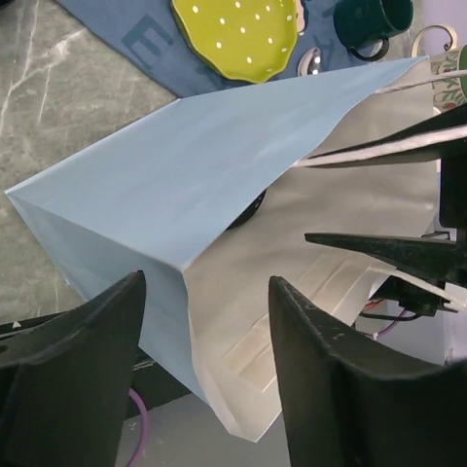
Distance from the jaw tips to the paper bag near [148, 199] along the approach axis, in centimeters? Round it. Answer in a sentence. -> The paper bag near [148, 199] lies ahead of the gripper tips, along the gripper axis, by 7 cm.
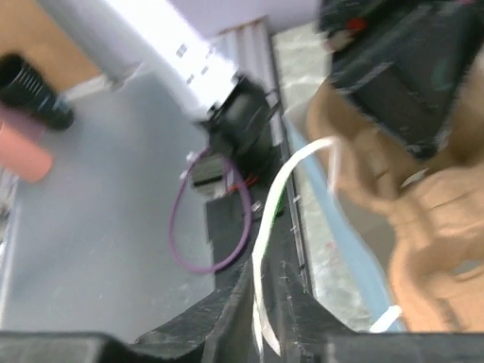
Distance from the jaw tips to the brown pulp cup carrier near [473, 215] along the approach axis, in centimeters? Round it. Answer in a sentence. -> The brown pulp cup carrier near [473, 215] lies ahead of the gripper tips, along the gripper axis, by 5 cm.
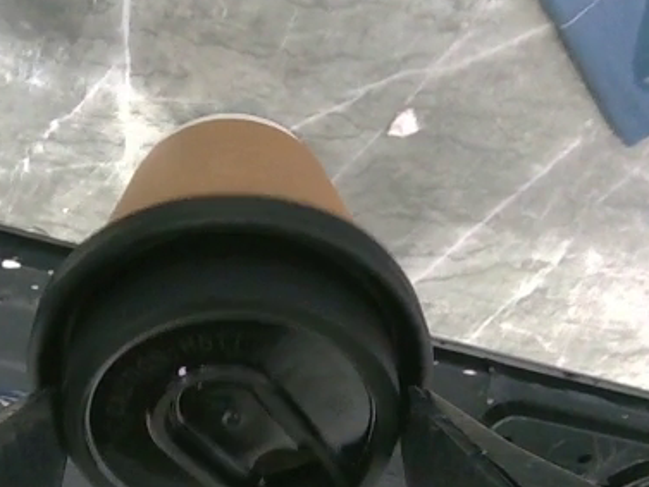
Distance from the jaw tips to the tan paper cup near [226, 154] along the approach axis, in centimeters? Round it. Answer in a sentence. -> The tan paper cup near [226, 154] lies ahead of the gripper tips, along the gripper axis, by 6 cm.
